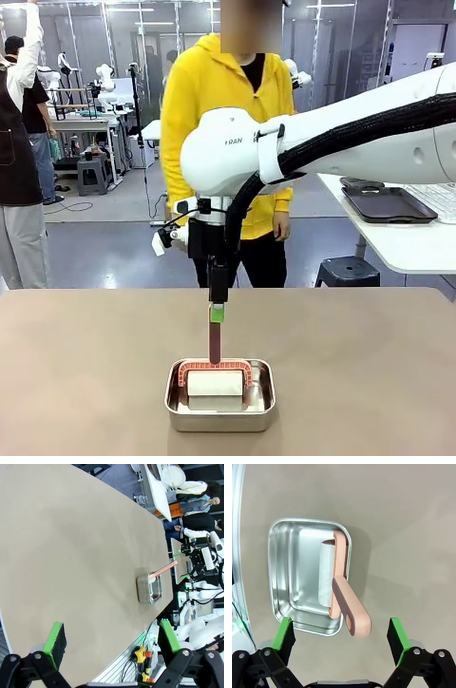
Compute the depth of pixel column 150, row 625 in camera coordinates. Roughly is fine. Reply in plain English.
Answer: Close to 116 cm.
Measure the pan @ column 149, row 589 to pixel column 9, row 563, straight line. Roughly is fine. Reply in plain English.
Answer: Just about 52 cm.
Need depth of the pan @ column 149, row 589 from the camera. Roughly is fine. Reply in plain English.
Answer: Somewhere near 65 cm.
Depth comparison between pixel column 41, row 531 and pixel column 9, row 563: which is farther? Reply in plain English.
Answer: Probably pixel column 41, row 531.
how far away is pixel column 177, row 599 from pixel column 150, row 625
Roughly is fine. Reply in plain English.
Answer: roughly 104 cm
